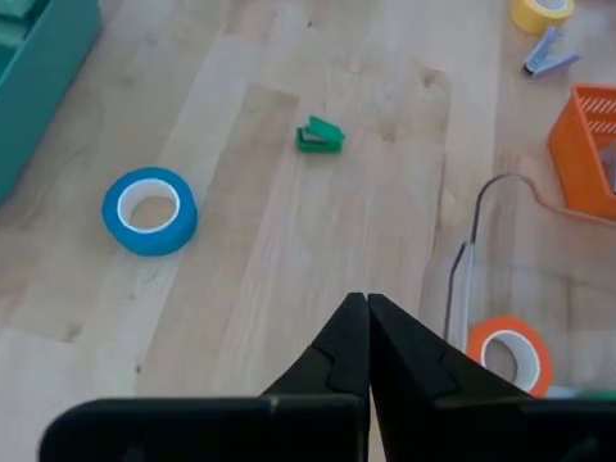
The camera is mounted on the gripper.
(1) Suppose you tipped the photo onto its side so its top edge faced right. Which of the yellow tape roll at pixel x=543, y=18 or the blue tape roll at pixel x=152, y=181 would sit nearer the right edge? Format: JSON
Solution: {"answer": "the yellow tape roll"}
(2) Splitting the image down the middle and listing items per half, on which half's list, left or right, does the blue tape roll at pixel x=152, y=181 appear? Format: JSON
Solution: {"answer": "left"}
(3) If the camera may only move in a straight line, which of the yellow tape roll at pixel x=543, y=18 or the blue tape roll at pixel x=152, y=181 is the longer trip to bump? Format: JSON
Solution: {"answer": "the yellow tape roll"}
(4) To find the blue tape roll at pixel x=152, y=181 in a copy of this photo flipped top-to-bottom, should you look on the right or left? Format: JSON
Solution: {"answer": "left"}
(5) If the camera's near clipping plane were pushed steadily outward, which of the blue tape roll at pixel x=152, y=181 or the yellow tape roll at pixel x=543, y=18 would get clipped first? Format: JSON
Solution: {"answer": "the blue tape roll"}
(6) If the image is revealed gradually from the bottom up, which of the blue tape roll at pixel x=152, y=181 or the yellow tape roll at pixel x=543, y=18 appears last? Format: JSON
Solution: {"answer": "the yellow tape roll"}
